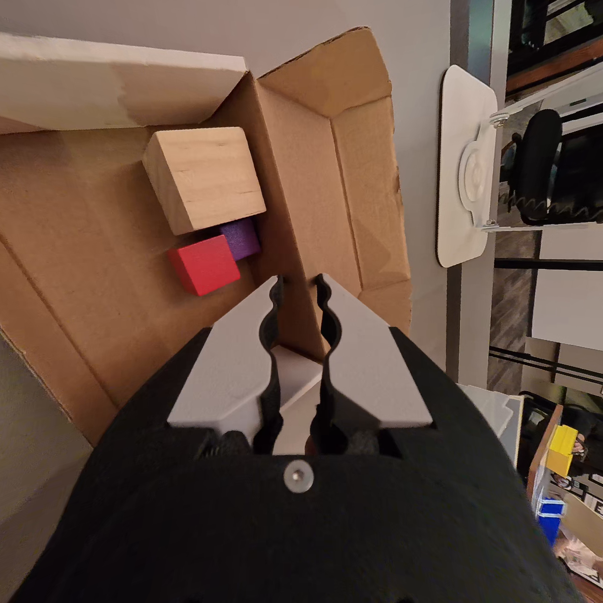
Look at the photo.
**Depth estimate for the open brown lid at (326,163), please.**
roughly 17.1 centimetres

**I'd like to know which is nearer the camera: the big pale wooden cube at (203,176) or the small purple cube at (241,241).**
the big pale wooden cube

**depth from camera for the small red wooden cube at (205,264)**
roughly 12.7 centimetres

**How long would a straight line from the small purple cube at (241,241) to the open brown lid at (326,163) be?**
roughly 8.3 centimetres

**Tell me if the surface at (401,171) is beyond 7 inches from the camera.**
yes

